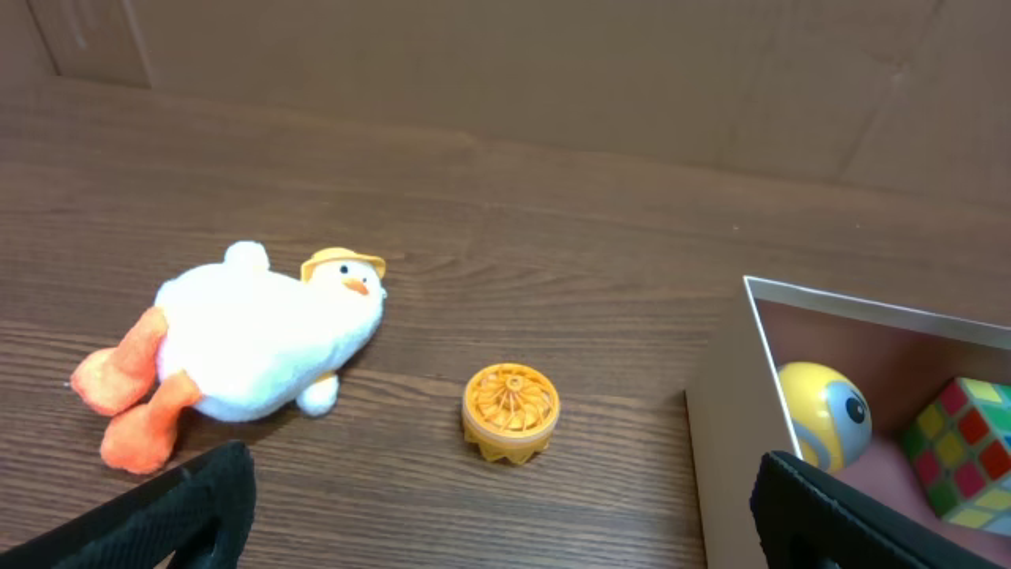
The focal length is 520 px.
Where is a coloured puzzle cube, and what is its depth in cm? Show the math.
Pixel: (956, 440)
Opposite edges: (955, 380), (955, 522)
Apparent size = 522 - 380 = 142 px
True size ≈ 7.3 cm
Distance from the camera = focal length · true size / apparent size = 520 · 7.3 / 142 = 26.7 cm
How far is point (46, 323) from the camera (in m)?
0.305
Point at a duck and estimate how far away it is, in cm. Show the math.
Pixel: (247, 334)
Opposite edges: (208, 264), (260, 418)
Apparent size = √((260 - 208)² + (418 - 264)²) = 163 px
True size ≈ 8.0 cm
Distance from the camera = focal length · true size / apparent size = 520 · 8.0 / 163 = 25.5 cm
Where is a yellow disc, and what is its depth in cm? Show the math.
Pixel: (511, 395)
Opposite edges: (464, 407), (556, 418)
Apparent size = √((556 - 464)² + (418 - 407)²) = 93 px
True size ≈ 4.8 cm
Distance from the camera = focal length · true size / apparent size = 520 · 4.8 / 93 = 26.8 cm
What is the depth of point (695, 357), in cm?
34.9
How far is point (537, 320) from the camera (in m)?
0.360
